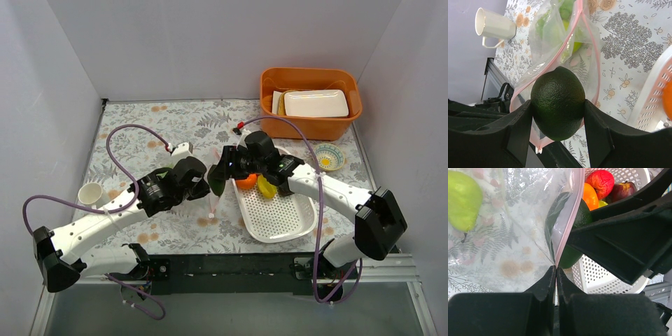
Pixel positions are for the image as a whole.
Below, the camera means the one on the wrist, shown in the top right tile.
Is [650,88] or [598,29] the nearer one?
[650,88]

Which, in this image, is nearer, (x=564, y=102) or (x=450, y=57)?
(x=564, y=102)

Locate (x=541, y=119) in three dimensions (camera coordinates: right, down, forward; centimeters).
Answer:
(-1.8, 3.1, 12.8)

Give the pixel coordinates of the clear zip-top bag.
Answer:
(553, 42)

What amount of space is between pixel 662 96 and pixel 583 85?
0.528ft

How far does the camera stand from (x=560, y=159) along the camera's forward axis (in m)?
0.384

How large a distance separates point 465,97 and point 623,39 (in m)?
0.757

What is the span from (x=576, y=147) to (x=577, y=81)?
0.265m

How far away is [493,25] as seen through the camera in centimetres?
42.6

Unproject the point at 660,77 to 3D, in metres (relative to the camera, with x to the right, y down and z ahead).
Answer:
(0.120, -0.010, 0.163)

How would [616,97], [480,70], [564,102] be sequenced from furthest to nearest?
1. [480,70]
2. [616,97]
3. [564,102]

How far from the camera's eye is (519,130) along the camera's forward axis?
0.300 ft

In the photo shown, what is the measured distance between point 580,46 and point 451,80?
60.3cm

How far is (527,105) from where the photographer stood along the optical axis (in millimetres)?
121

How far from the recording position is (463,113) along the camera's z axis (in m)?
0.134

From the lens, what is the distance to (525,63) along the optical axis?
0.470 metres

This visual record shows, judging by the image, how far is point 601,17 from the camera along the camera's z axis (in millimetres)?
287

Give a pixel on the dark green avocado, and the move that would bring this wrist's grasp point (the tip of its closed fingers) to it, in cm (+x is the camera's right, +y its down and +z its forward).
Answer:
(558, 102), offset (0.0, -0.4, -2.7)

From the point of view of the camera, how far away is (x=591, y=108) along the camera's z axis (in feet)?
0.377
